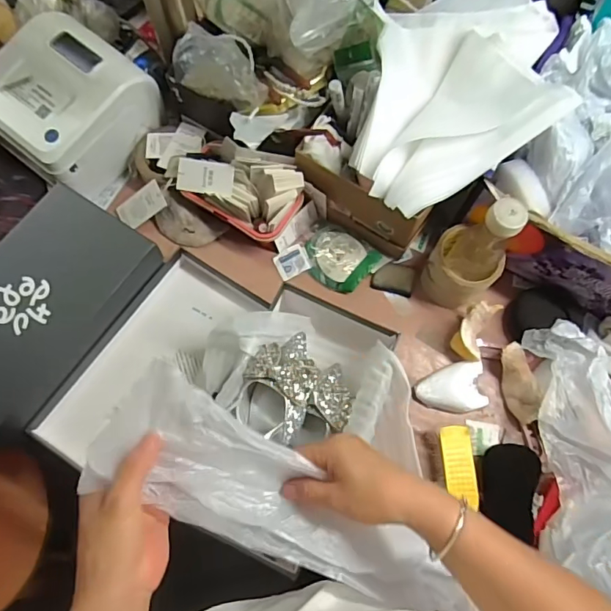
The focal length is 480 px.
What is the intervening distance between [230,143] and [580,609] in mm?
610

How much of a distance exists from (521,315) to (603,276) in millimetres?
102

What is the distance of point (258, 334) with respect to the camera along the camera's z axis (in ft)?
1.824

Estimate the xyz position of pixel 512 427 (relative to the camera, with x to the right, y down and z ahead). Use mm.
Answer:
(271, 161, 620)

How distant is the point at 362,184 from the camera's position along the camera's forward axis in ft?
2.037

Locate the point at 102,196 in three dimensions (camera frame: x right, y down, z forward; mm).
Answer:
(-301, -161, 719)

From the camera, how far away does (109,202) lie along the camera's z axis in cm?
72.0

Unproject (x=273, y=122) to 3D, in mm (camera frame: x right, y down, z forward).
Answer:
(-42, -242, 652)

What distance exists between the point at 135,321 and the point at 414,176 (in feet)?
1.339

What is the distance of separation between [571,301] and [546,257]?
9.7 cm

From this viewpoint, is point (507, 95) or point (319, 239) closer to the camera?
point (507, 95)

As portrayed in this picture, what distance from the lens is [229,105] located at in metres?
0.639

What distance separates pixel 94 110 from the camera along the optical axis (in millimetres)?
622

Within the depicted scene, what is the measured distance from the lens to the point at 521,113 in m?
0.569

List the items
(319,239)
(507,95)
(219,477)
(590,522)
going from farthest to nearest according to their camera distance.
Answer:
(319,239)
(507,95)
(590,522)
(219,477)

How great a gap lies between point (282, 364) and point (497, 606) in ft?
1.000

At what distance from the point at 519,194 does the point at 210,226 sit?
1.342 ft

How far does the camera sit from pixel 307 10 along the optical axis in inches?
23.00

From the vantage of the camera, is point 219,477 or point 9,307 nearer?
point 219,477

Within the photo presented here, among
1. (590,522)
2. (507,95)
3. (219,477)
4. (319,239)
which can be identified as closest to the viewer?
(219,477)

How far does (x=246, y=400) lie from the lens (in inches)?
22.58

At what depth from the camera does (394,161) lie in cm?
58.8

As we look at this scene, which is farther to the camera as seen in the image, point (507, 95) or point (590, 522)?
point (507, 95)
